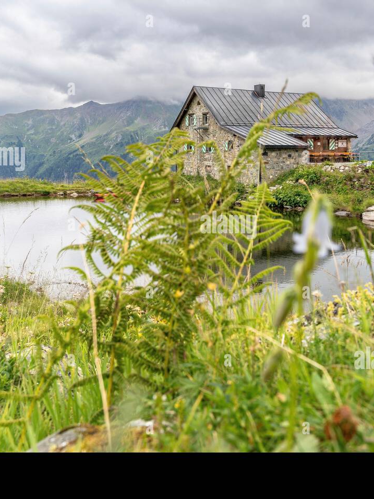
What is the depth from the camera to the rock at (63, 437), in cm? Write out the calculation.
Opposite edges: (27, 451), (104, 449)
Physical size across the view ~ 26.8 cm
Size in the image = sqrt((104 - 27)**2 + (451 - 449)**2) = 77 px
Focal length ~ 440 px
Distance from the camera = focal length * physical size / size in the image = 440 * 26.8 / 77 = 153.1 cm
